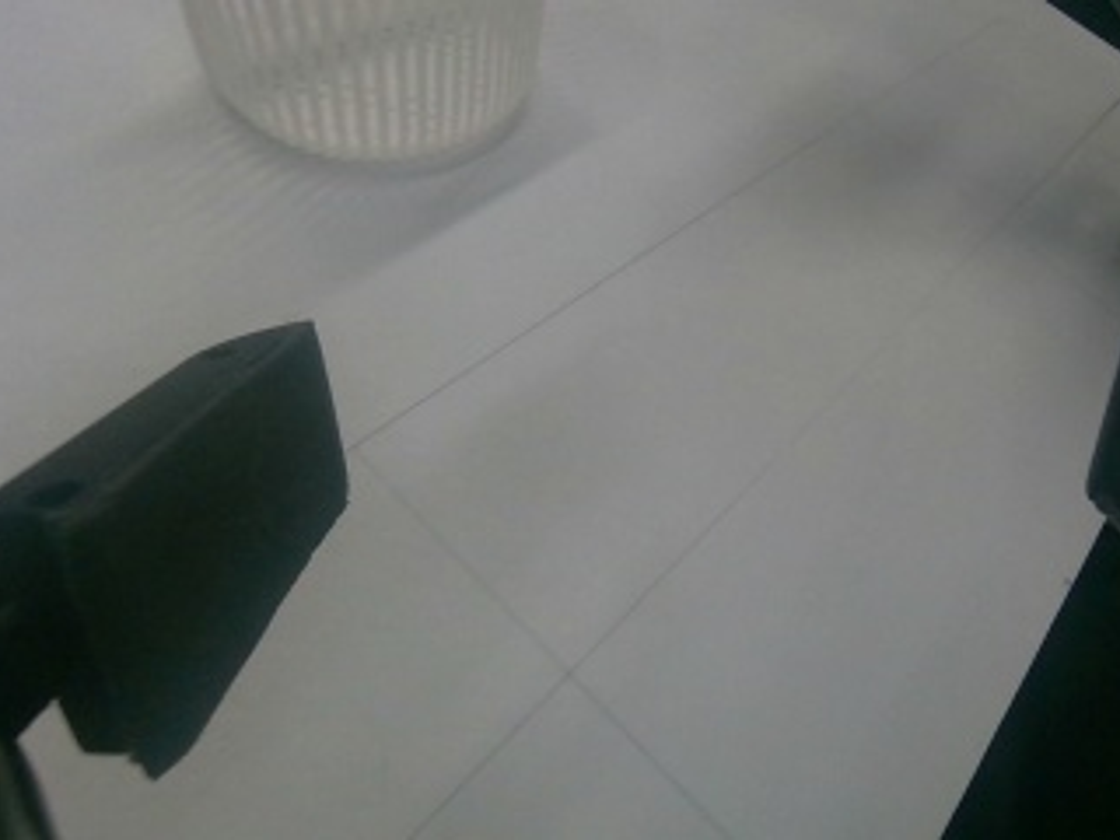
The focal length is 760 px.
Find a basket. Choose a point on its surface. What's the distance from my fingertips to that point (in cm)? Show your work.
Where the fingertips would meet: at (702, 387), depth: about 10.8 cm
Basket: at (365, 68), depth: about 24.3 cm
Ahead = object depth - fingertip depth = 24.3 - 10.8 = 13.5 cm
Right of the fingertips: about -10.2 cm
Down from the fingertips: about -10.9 cm
Total distance = sqrt(ahead^2 + right^2 + down^2) = sqrt(13.5^2 + (-10.2)^2 + (-10.9)^2) = 20.1 cm
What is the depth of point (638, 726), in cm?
20.9
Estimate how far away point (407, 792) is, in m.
0.186
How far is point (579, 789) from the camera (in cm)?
19.7
